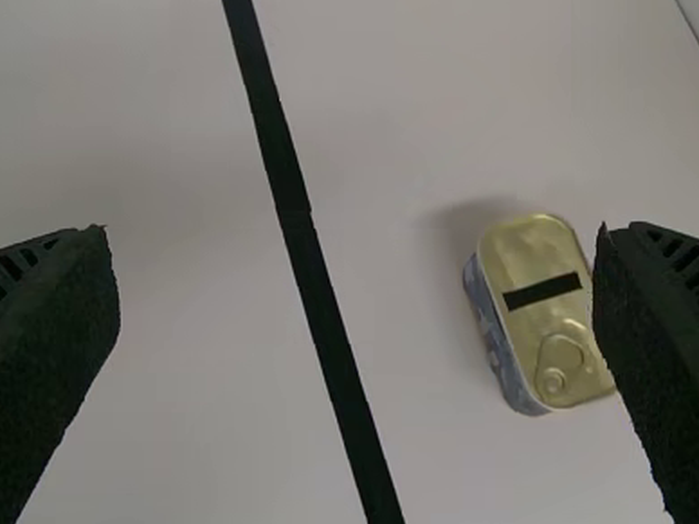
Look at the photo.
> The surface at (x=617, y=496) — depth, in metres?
Looks like 0.375 metres.
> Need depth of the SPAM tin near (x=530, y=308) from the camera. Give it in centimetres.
The depth is 35.8 centimetres.
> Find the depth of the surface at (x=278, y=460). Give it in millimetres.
About 369 millimetres from the camera.
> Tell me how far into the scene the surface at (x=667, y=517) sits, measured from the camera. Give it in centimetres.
Approximately 37.3 centimetres.
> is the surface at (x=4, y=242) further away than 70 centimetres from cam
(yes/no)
No
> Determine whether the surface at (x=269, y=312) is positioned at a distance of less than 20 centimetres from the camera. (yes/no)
No
